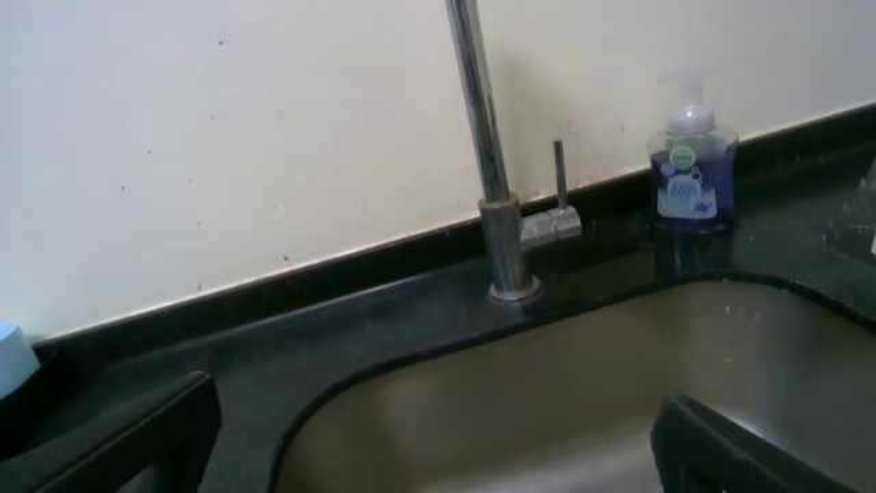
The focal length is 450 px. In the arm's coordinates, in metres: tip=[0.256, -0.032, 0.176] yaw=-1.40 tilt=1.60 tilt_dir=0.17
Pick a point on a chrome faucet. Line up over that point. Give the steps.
Chrome faucet: at (489, 163)
Where the gripper would land: below the image
Error right in the image ≈ 0.029 m
Error up in the image ≈ 0.322 m
Image right, in the arm's axes = (cos(yaw), sin(yaw)) = (cos(-1.40), sin(-1.40)) = (0.170, -0.985)
Image up, in the arm's axes = (-sin(yaw), cos(yaw)) = (0.985, 0.170)
Move = error right × image right + error up × image up = 0.029 × (0.170, -0.985) + 0.322 × (0.985, 0.170) = (0.322, 0.026) m
Target = tip + move = (0.256, -0.032) + (0.322, 0.026) = (0.578, -0.006) m
Length of the move = √(0.322² + 0.026²) = 0.323 m
Lined up already (within 0.02 m)? 0.323 ≥ 0.02, so no
